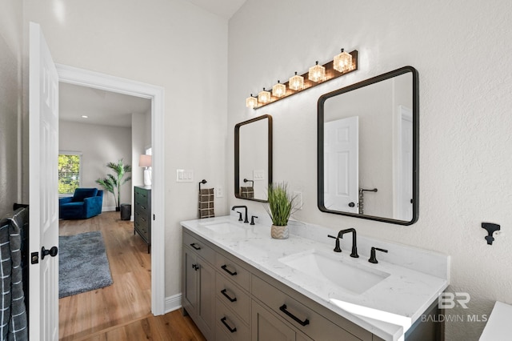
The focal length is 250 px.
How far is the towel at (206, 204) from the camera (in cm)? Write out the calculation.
Opposite edges: (205, 188), (206, 218)
Real span ≈ 29.6 cm
Apparent span = √((206 - 205)² + (218 - 188)²) = 30 px
Distance = focal length × real span / apparent span = 250 × 29.6 / 30 = 246.7 cm
